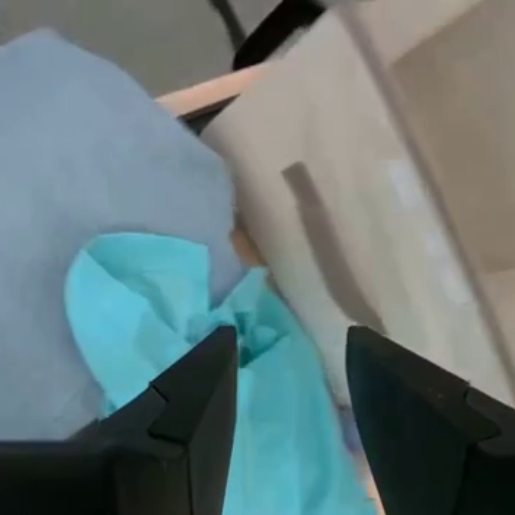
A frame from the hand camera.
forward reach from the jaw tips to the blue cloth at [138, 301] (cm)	19
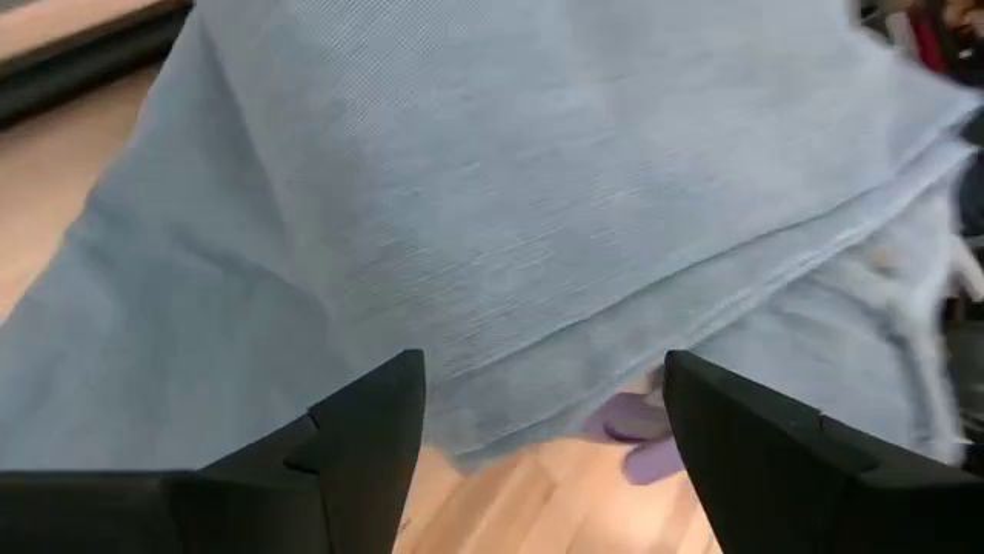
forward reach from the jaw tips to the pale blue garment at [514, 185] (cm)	6
